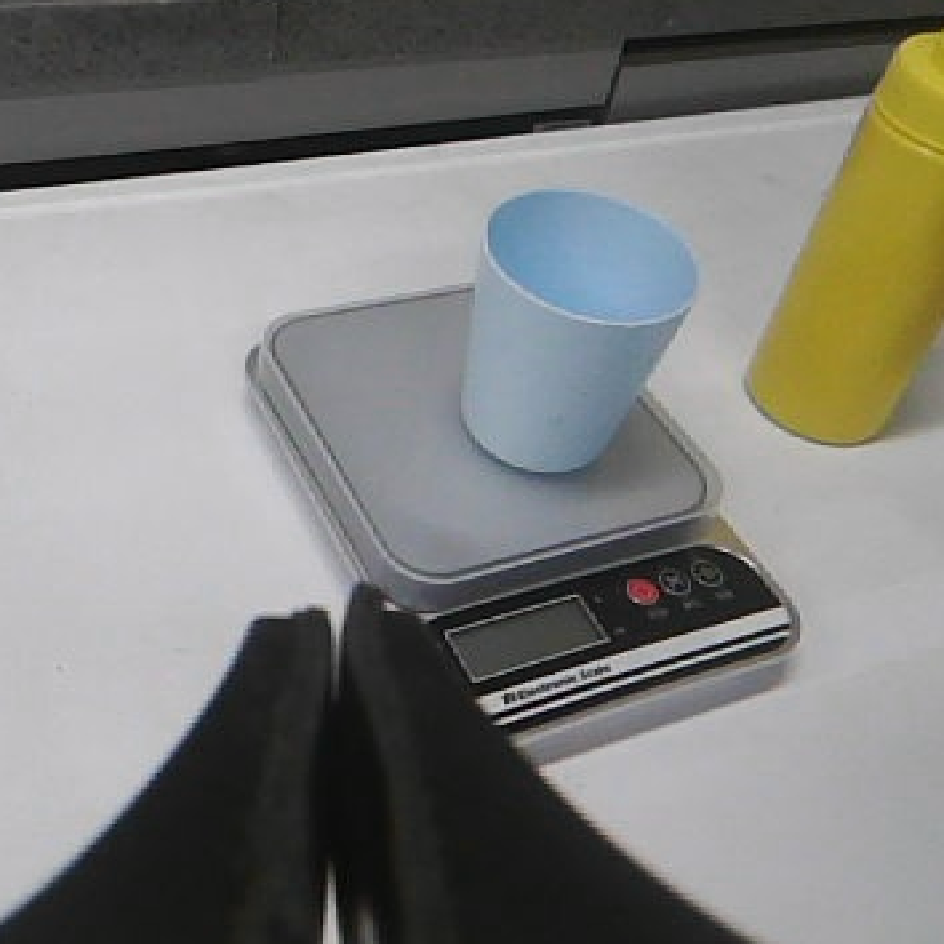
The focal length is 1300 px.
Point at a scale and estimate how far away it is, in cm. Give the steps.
Location: (593, 601)
Edge pixels: (341, 308), (708, 706)
Span in the image = sqrt((708 - 341)^2 + (706 - 308)^2) = 541 px
Actual span: about 20.7 cm
Depth = focal length * actual span / span in the image = 1300 * 20.7 / 541 = 49.7 cm
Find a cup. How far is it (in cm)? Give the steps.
Location: (588, 284)
Edge pixels: (544, 471), (605, 197)
Span in the image = sqrt((605 - 544)^2 + (471 - 197)^2) = 281 px
Actual span: about 10.0 cm
Depth = focal length * actual span / span in the image = 1300 * 10.0 / 281 = 46.3 cm
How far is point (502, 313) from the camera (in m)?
0.434
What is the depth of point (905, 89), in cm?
48.1
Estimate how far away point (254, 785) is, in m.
0.089
